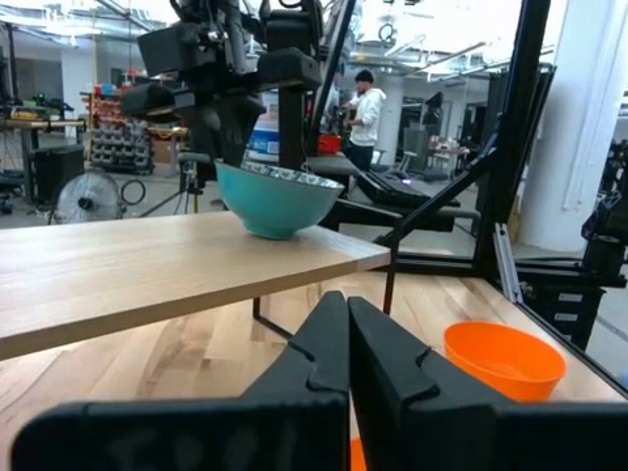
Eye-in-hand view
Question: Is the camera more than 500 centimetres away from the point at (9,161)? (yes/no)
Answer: no

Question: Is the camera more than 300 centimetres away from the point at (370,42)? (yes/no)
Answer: yes

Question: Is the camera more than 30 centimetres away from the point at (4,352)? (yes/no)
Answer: no

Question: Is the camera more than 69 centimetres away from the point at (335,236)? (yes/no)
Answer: no

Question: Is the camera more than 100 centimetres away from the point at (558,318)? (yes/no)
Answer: no

